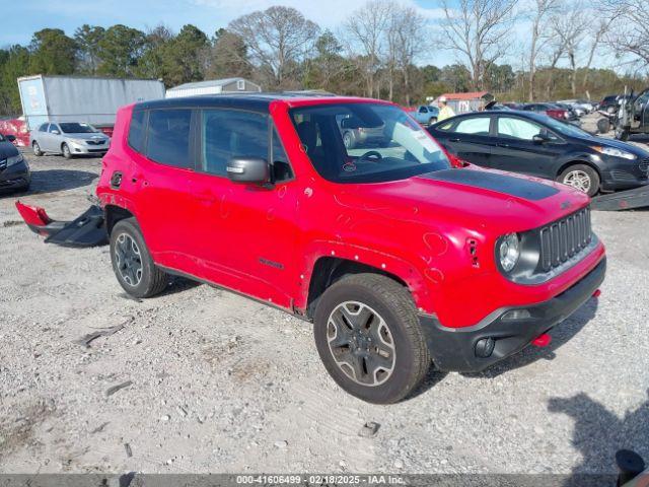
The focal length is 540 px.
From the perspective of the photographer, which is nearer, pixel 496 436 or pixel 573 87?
pixel 496 436

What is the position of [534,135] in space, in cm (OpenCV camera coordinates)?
(366, -188, 948)

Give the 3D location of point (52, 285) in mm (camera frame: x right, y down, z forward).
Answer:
(-2934, 453, 5863)

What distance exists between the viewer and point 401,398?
325 centimetres

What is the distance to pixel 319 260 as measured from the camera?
11.5 ft

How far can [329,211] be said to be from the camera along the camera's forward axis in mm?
3361

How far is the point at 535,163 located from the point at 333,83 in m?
60.4

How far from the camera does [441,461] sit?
115 inches

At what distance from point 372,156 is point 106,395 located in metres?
2.44

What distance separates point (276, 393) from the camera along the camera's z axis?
360 centimetres

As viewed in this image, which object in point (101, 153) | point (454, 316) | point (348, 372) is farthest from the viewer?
point (101, 153)

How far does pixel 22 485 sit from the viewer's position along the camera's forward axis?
280 centimetres

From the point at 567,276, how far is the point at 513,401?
857 millimetres

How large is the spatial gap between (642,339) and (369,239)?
99.8 inches

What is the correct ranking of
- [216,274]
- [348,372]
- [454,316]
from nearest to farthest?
1. [454,316]
2. [348,372]
3. [216,274]

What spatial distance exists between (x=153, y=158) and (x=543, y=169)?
276 inches

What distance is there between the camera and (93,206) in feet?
25.4

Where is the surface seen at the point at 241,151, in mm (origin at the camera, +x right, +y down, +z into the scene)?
(-600, -667, 3953)

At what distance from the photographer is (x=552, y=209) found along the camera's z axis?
3268mm

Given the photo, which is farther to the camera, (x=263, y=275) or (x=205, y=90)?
(x=205, y=90)

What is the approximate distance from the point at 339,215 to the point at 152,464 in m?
1.74

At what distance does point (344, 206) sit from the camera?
10.8 ft

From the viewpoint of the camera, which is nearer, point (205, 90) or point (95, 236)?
point (95, 236)
